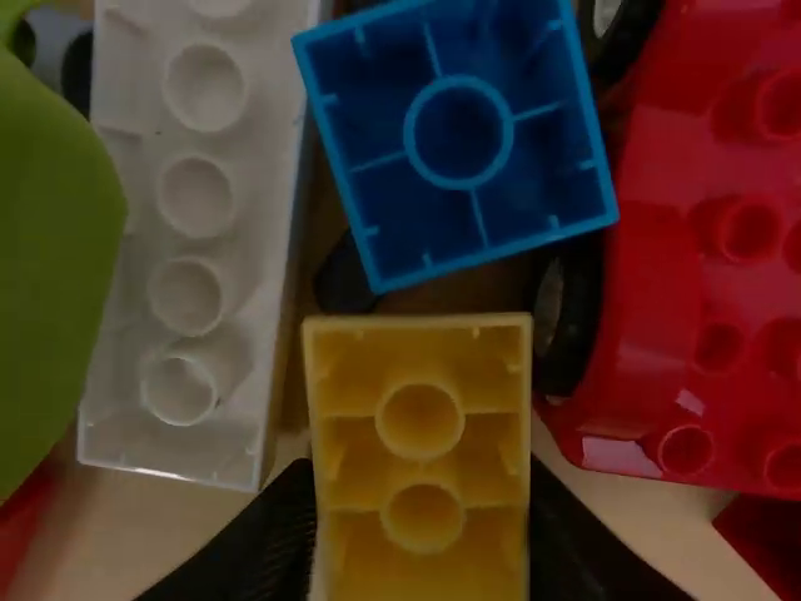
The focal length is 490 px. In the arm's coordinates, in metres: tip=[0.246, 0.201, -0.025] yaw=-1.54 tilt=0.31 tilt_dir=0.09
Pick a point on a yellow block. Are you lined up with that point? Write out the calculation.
Yellow block: pixel (422, 445)
Spot straight below the gripper: (413, 482)
Offset right in the image ≈ 0.002 m
Offset up in the image ≈ 0.018 m
Image right, in the arm's axes = (cos(yaw), sin(yaw)) = (cos(-1.54), sin(-1.54)) = (0.031, -1.000)
Image up, in the arm's axes = (-sin(yaw), cos(yaw)) = (1.000, 0.031)
Move = offset right · image right + offset up · image up = 0.002 · (0.031, -1.000) + 0.018 · (1.000, 0.031) = (0.018, -0.001) m
New position = tip + move = (0.246, 0.201) + (0.018, -0.001) = (0.264, 0.200) m
Length of the move = √(0.018² + (-0.001)²) = 0.018 m
Lined up (within 0.02 m)? 0.018 < 0.02, so yes
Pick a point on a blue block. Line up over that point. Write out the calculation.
Blue block: pixel (457, 132)
Spot straight below the gripper: (413, 482)
Offset right in the image ≈ 0.007 m
Offset up in the image ≈ 0.062 m
Image right, in the arm's axes = (cos(yaw), sin(yaw)) = (cos(-1.54), sin(-1.54)) = (0.031, -1.000)
Image up, in the arm's axes = (-sin(yaw), cos(yaw)) = (1.000, 0.031)
Move = offset right · image right + offset up · image up = 0.007 · (0.031, -1.000) + 0.062 · (1.000, 0.031) = (0.062, -0.005) m
New position = tip + move = (0.246, 0.201) + (0.062, -0.005) = (0.308, 0.196) m
Length of the move = √(0.062² + (-0.005)²) = 0.062 m
Lined up already (within 0.02 m)? 0.062 ≥ 0.02, so no
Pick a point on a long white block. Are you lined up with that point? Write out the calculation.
Long white block: pixel (194, 263)
Spot straight below the gripper: (413, 482)
Offset right in the image ≈ -0.035 m
Offset up in the image ≈ 0.043 m
Image right, in the arm's axes = (cos(yaw), sin(yaw)) = (cos(-1.54), sin(-1.54)) = (0.031, -1.000)
Image up, in the arm's axes = (-sin(yaw), cos(yaw)) = (1.000, 0.031)
Move = offset right · image right + offset up · image up = -0.035 · (0.031, -1.000) + 0.043 · (1.000, 0.031) = (0.042, 0.036) m
New position = tip + move = (0.246, 0.201) + (0.042, 0.036) = (0.288, 0.237) m
Length of the move = √(0.042² + 0.036²) = 0.055 m
Lined up (within 0.02 m)? 0.055 ≥ 0.02, so no
